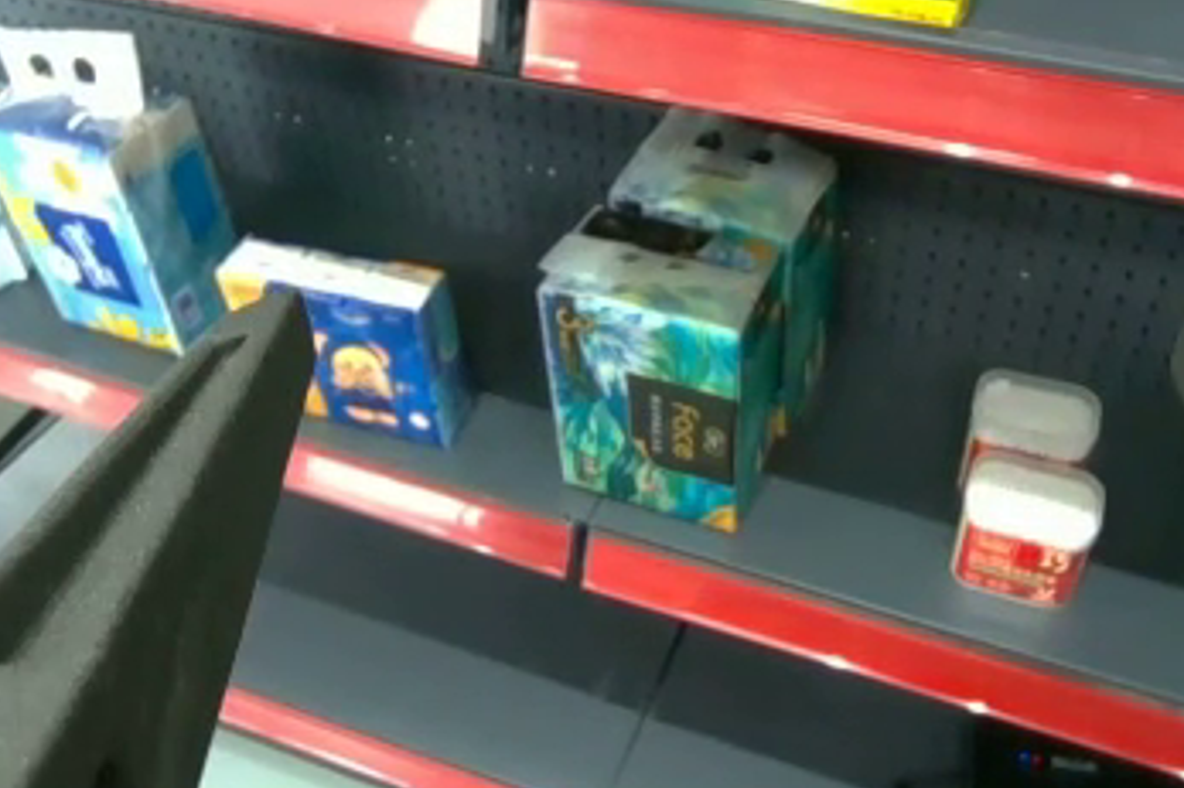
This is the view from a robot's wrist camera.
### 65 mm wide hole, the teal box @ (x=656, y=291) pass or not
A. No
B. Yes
A. No

